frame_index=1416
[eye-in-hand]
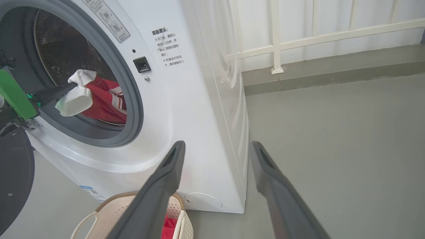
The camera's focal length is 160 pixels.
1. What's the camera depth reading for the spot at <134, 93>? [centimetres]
Depth: 27.4cm.
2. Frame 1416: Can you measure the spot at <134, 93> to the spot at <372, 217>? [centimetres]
roughly 57.0cm
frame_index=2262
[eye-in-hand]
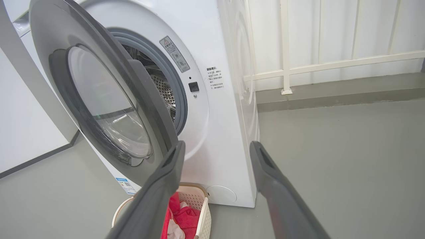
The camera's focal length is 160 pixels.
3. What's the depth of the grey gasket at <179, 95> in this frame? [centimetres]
39.3cm or so.
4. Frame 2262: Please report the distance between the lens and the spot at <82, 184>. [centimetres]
I'd estimate 87.6cm.
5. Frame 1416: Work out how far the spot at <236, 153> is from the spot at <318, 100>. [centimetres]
59.8cm
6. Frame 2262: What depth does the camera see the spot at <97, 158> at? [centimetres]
I'd estimate 108.3cm.
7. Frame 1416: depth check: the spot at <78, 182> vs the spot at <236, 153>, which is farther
The farther one is the spot at <78, 182>.
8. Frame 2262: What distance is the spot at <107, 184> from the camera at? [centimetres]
Depth: 82.1cm.
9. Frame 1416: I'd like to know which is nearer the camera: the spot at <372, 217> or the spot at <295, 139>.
The spot at <372, 217> is nearer.
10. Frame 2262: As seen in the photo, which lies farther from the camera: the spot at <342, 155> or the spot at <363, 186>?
It would be the spot at <342, 155>.
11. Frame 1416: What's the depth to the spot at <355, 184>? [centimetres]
It's 41.7cm away.
